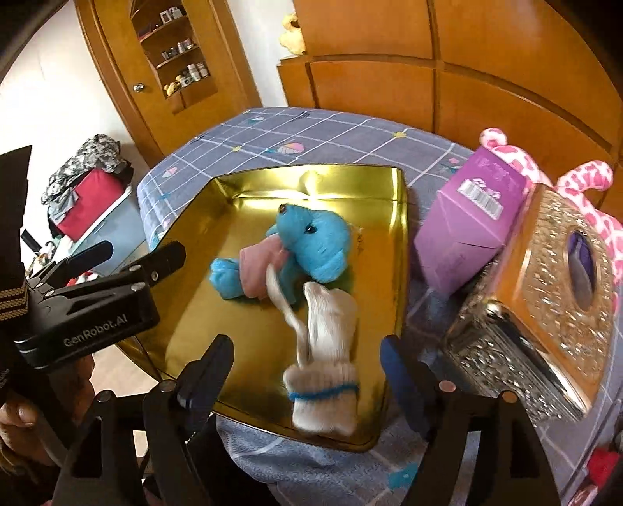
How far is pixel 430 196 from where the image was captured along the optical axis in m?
0.275

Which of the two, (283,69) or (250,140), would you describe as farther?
(283,69)

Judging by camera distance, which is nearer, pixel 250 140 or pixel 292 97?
pixel 250 140

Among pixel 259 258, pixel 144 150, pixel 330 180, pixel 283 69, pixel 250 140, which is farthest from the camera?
pixel 144 150

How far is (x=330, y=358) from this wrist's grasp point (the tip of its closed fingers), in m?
0.036

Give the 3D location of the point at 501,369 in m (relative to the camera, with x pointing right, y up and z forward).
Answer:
(0.116, -0.058, 0.097)

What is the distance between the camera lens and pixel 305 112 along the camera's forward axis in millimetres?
572

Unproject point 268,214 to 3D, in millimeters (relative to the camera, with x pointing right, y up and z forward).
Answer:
(-52, 79, 321)

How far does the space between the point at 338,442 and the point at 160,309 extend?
0.258 meters

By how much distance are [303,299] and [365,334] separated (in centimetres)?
6.4

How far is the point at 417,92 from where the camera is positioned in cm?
35.7

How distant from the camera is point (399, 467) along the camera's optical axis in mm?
123

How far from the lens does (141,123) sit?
1128 mm

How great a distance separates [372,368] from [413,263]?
104mm

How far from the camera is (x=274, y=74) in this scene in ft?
4.164

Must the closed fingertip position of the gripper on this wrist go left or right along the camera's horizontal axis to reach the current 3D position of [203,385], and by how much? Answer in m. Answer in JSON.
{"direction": "left", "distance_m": 0.039}

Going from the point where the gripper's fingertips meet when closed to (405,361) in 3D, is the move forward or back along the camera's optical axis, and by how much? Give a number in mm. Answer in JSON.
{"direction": "back", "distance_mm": 43}

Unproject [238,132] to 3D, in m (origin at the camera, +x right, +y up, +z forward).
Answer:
(-0.198, 0.403, 0.591)

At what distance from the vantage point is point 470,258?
146 millimetres

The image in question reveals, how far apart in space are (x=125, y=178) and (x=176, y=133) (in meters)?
0.597

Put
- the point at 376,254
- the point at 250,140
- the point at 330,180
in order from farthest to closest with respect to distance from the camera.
the point at 250,140 → the point at 330,180 → the point at 376,254

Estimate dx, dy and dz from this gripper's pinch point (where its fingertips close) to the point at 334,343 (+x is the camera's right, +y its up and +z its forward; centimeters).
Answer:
(1.8, -1.3, 2.9)

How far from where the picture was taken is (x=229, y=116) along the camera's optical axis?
5.116ft

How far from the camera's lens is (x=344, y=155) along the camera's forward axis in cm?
37.6

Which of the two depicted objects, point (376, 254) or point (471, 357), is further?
point (376, 254)

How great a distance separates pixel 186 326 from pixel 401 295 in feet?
0.736

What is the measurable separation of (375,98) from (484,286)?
54.4 cm
